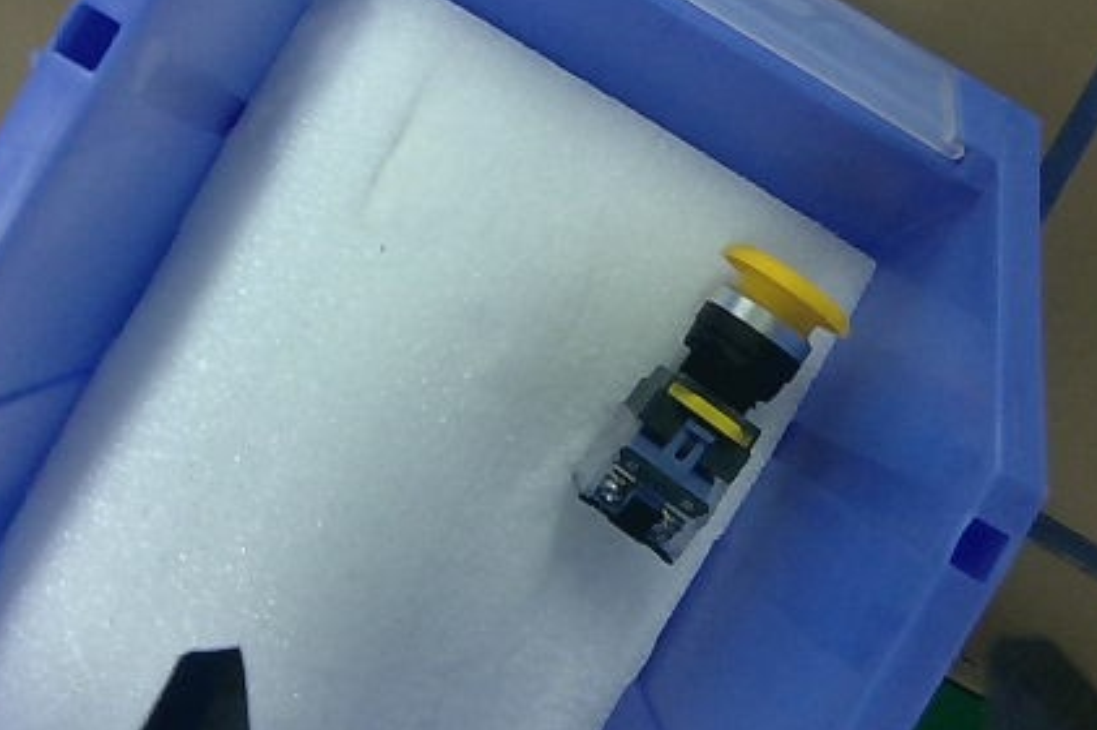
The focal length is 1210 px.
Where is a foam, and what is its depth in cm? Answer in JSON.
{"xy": [439, 254], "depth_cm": 32.9}
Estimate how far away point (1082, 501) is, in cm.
37.1
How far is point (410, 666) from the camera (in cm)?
32.6
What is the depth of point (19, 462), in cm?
30.1
